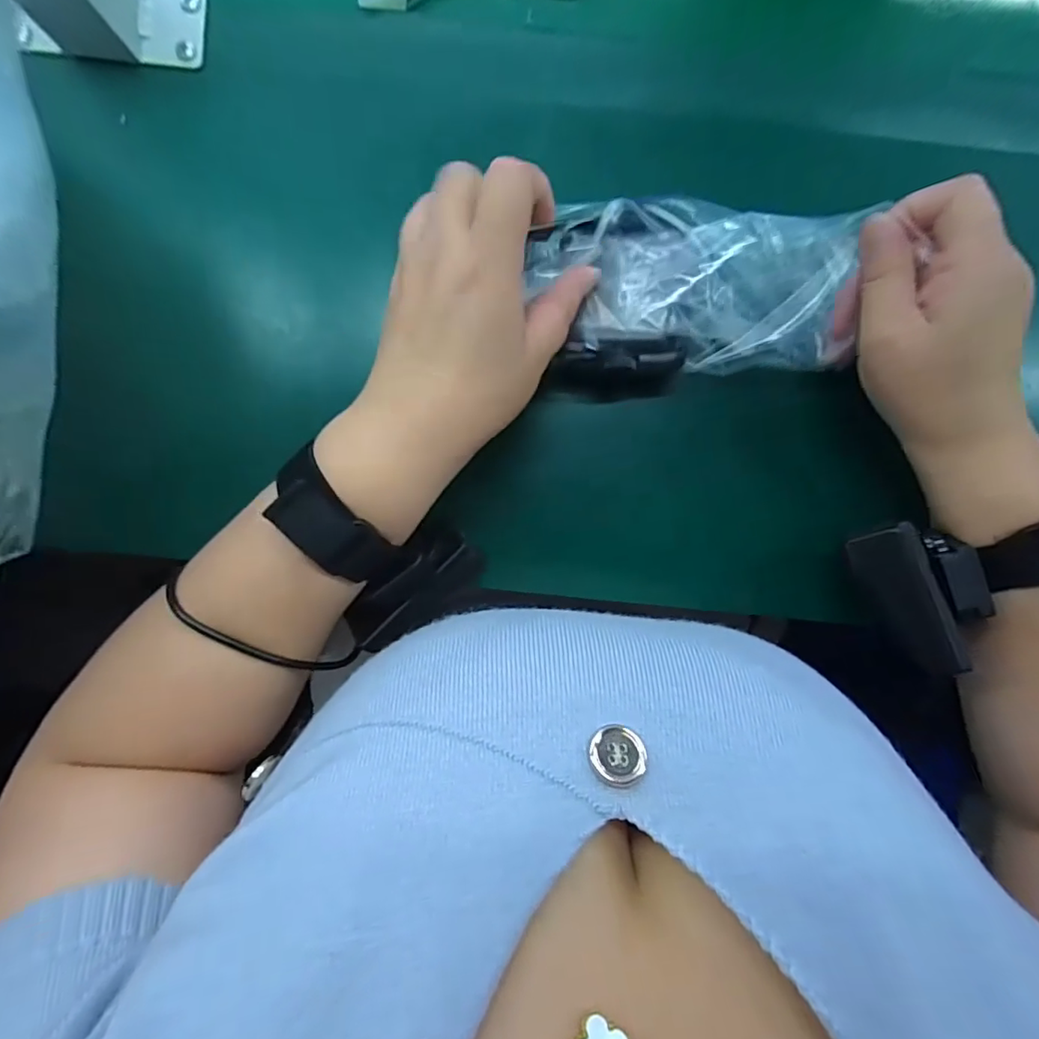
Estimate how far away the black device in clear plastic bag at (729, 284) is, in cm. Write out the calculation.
Edges: (525, 286), (856, 289)
True span ≈ 16.2 cm
Span in pixels = √((856 − 525)² + (289 − 286)²) = 331 px
Focal length ≈ 570 px
Depth = focal length × true span ÷ span in pixels = 570 × 16.2 ÷ 331 = 27.9 cm
